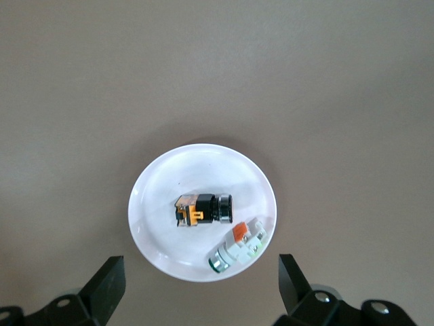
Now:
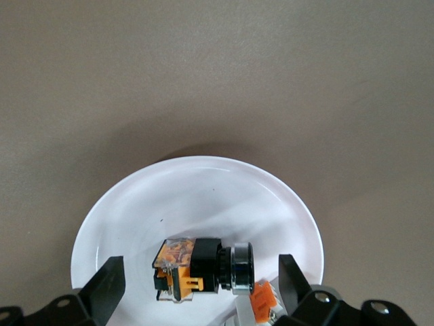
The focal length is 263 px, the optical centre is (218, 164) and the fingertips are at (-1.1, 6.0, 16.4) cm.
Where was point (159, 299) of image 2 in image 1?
[178, 226]
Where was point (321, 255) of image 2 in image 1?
[274, 204]
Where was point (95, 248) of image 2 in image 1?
[141, 200]
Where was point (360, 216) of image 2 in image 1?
[301, 181]
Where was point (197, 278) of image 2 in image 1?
[199, 212]
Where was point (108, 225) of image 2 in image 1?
[148, 187]
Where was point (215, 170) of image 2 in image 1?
[211, 152]
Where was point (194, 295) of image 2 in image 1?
[198, 223]
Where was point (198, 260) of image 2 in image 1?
[200, 202]
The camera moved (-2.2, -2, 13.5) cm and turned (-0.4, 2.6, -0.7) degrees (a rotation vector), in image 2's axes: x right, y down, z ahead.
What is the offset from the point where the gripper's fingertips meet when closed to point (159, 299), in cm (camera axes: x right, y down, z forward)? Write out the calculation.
Same point in image 1: (178, 226)
Lens distortion: small
Corrected for the turn = (178, 226) rotated by (0.4, -2.6, 0.7) degrees = (165, 224)
Disparity in y = 224 − 299 = -75 px
Pixels from centre = 224 − 164 = 60 px
Depth = (focal length × move down − pixels from centre × move ahead) / disparity = (263 × (-2) − 60 × 13.5) / (-75) = (-526 − 810) / (-75) = -1336 / (-75) = 17.8 cm
Right of the camera = (x − centre x) × depth / focal length = (159 − 218) × 17.8 / 263 = -4.0 cm
Down from the camera = (y − centre y) × depth / focal length = (299 − 164) × 17.8 / 263 = 9.1 cm
Offset = (right, down, depth) − fingertips = (-4.0, 9.1, 17.8) − (-1.1, 6.0, 16.4) = (-2.9, 3.1, 1.4) cm
If I closed now, would that point be between the fingertips? no
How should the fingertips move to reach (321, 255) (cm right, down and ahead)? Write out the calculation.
Same point in image 1: (274, 204)
Lens distortion: small
Corrected for the turn = (274, 204) rotated by (0.4, -2.6, 0.7) degrees = (261, 202)
Disparity in x = 261 − 321 = -60 px
Pixels from centre = 261 − 218 = 43 px
Depth = (focal length × move right − pixels from centre × move ahead) / disparity = (263 × (-2.2) − 43 × 13.5) / (-60) = (-578.6 − 580.5) / (-60) = -1159.1 / (-60) = 19.3 cm
Right of the camera = (x − centre x) × depth / focal length = (321 − 218) × 19.3 / 263 = 7.6 cm
Down from the camera = (y − centre y) × depth / focal length = (255 − 164) × 19.3 / 263 = 6.7 cm
Offset = (right, down, depth) − fingertips = (7.6, 6.7, 19.3) − (-1.1, 6.0, 16.4) = (8.7, 0.7, 2.9) cm
If I closed now, would that point be between the fingertips? no
